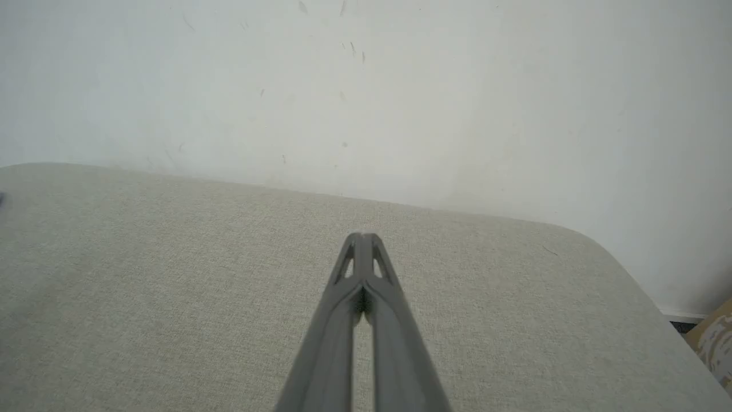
### Would you say pixel [405, 25] sits under 90 centimeters away from the camera? Yes or no?
yes

### Now determine: pixel [518, 65] or pixel [591, 192], which is farther from the camera?
pixel [591, 192]

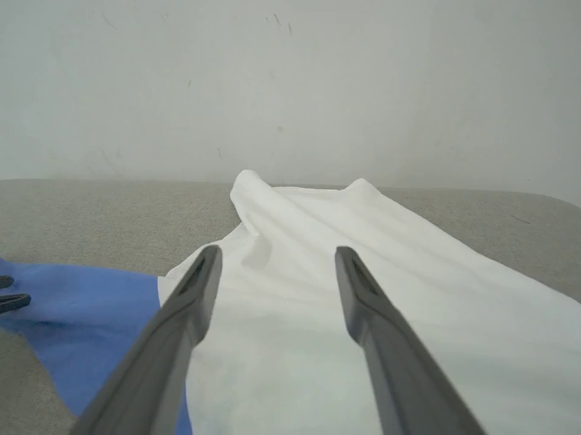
### Would you say pixel [331, 148] sits under 28 centimeters away from the camera? Yes or no?
no

### Now determine: pixel [100, 137] or pixel [95, 357], which is farther from the camera?
pixel [100, 137]

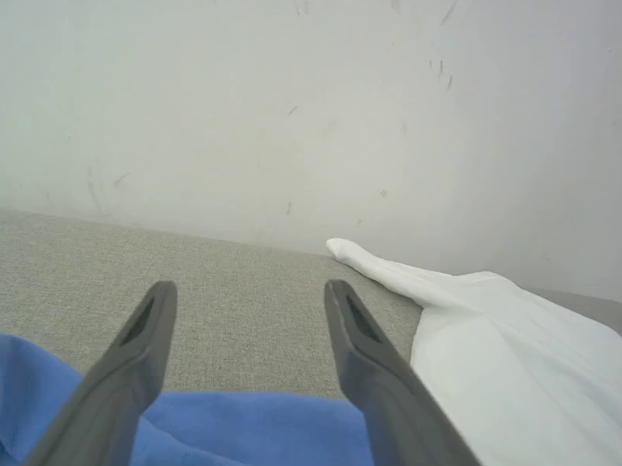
### Would you say pixel [482, 10] sits under 80 centimeters away from the camera? Yes or no?
yes

### Now determine: pixel [407, 392] or pixel [197, 463], which is farther from the camera?
pixel [197, 463]

